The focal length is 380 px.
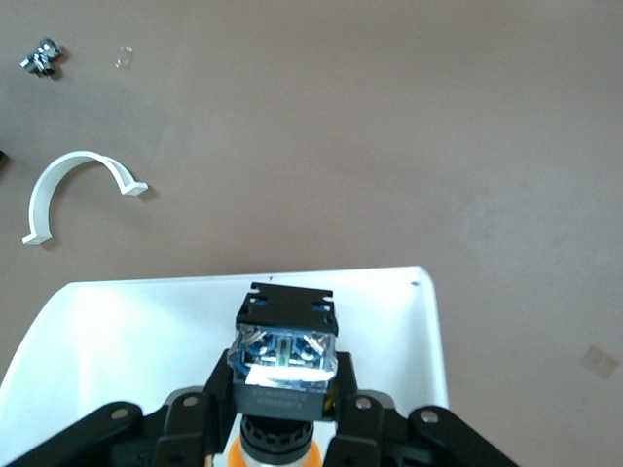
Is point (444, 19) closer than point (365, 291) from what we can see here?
No

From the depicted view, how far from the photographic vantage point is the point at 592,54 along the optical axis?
1.317 ft

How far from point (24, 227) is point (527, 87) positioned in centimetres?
69.4

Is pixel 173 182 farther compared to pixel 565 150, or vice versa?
pixel 173 182

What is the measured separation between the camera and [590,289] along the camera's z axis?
391 millimetres

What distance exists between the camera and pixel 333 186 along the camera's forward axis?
453 mm

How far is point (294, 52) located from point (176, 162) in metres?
0.210

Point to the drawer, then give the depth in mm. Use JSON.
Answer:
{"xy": [147, 332], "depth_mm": 302}

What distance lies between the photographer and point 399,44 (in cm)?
44.6

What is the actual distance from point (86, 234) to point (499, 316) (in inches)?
21.39

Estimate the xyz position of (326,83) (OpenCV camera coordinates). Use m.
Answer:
(0.015, -0.187, 0.462)

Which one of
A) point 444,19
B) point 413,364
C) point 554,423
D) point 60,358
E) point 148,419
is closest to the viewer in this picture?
point 148,419

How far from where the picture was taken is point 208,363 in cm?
29.8

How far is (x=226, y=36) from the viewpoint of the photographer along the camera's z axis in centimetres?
49.6

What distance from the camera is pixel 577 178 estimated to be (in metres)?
0.398

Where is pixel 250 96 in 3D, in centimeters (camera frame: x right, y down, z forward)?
(-8.1, -17.8, 48.3)

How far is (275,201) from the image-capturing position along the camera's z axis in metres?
0.468

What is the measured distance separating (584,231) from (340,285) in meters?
0.303

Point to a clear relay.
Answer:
[283, 365]
